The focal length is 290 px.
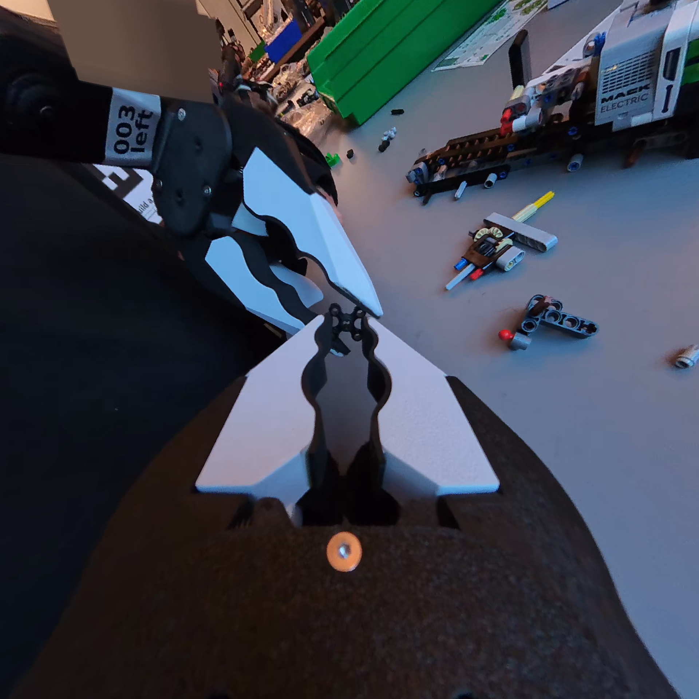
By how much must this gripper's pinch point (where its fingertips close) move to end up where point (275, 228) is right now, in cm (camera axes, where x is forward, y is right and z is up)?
(3.4, -4.7, 6.2)

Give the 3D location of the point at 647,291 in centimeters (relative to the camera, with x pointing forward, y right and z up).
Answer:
(14.2, 14.5, 2.8)

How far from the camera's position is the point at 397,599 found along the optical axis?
0.044 m

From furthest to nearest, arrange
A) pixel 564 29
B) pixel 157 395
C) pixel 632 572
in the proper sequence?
pixel 564 29, pixel 157 395, pixel 632 572

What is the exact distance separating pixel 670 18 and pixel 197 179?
24.0 centimetres

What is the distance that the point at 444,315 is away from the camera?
20.3 cm

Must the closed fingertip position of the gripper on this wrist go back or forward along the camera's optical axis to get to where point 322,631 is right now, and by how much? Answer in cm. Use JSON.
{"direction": "back", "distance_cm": 11.1}

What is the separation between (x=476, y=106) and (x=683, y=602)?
41.4cm

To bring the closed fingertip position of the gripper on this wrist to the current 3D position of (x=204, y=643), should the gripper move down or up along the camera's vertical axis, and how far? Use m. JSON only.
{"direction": "down", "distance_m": 0.056}

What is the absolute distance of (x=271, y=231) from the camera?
186 millimetres

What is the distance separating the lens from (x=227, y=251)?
165 mm

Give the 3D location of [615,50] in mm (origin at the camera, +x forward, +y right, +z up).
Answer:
(148, 134, 151)

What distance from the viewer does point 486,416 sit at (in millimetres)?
80

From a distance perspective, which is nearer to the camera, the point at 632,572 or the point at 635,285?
the point at 632,572

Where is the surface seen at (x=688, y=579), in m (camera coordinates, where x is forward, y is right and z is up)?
(0.095, 0.110, -0.075)

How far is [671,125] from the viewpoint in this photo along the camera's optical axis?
0.171 meters

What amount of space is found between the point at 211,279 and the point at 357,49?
472 mm

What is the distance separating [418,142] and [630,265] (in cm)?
29.2

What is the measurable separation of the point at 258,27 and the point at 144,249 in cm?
564.2

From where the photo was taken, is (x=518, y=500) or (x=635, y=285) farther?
(x=635, y=285)

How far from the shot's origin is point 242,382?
9.3 cm

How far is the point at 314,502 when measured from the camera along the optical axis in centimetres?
18.3

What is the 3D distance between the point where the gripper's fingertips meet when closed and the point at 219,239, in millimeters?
88

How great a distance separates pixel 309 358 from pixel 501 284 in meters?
0.150

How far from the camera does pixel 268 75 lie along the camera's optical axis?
7.328 ft

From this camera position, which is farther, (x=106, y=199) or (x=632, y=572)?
(x=106, y=199)

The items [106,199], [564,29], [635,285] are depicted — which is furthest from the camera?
[564,29]
